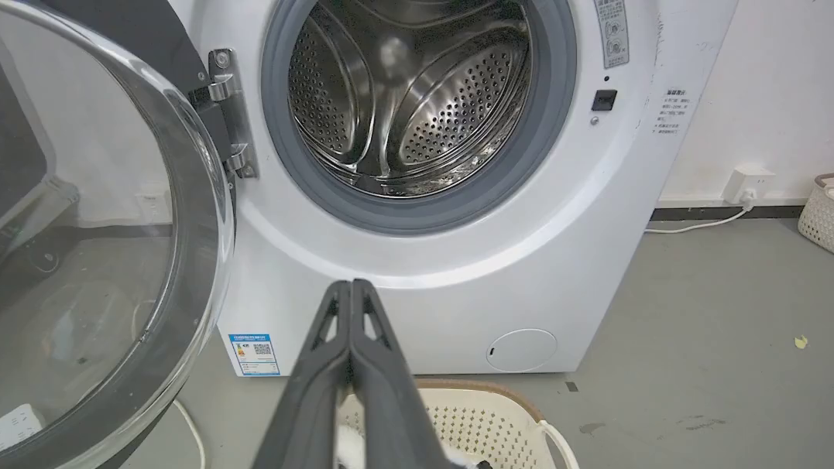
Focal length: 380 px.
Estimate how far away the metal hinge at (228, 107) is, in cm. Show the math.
Physical span ≈ 13.7 cm
Edges: (217, 50), (243, 177)
Span in the image = √((243 - 217)² + (177 - 50)²) = 130 px
Depth = focal length × physical span / span in the image = 380 × 13.7 / 130 = 40.0 cm
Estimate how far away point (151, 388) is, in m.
0.29
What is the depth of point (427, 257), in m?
0.53
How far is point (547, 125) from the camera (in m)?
0.42
